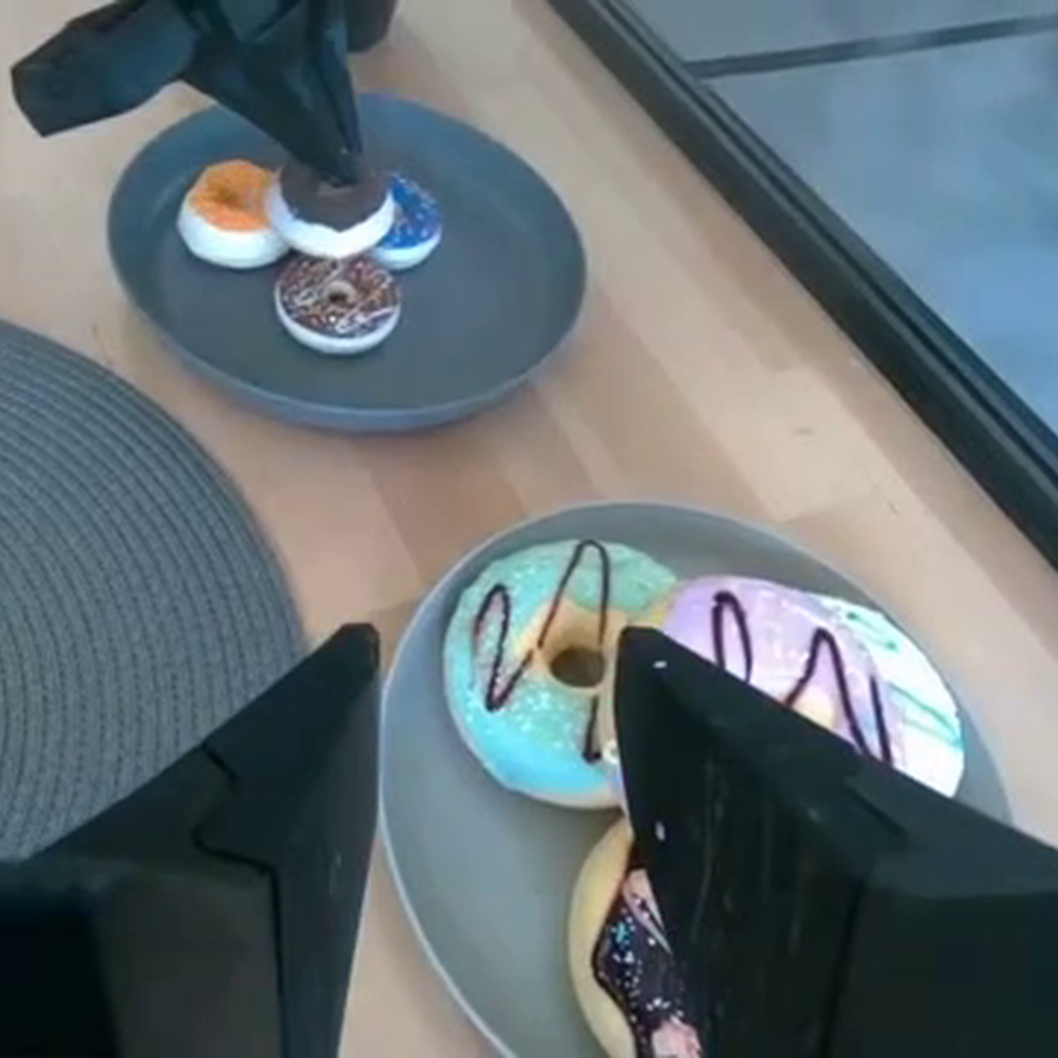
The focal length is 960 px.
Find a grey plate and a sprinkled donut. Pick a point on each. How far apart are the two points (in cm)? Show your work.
Grey plate: pixel (486, 850), depth ≈ 27.2 cm
Sprinkled donut: pixel (336, 295), depth ≈ 36.8 cm
Difference across the image ≈ 18.9 cm
Depth difference = 36.8 − 27.2 = 9.6 cm
Distance = √(difference across the image² + depth difference²) = √(18.9² + 9.6²) = 21.2 cm
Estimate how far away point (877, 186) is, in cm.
205.4
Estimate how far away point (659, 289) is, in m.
0.431
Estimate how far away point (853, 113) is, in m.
2.222
